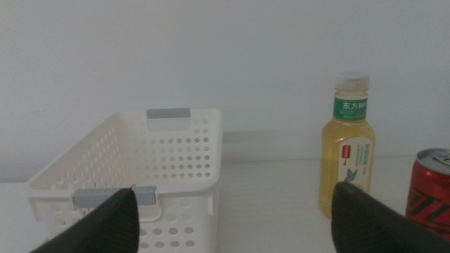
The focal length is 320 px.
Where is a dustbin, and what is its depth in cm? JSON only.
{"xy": [133, 169], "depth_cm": 54.7}
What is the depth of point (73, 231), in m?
0.086
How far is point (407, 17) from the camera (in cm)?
55.6
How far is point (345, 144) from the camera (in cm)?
41.5
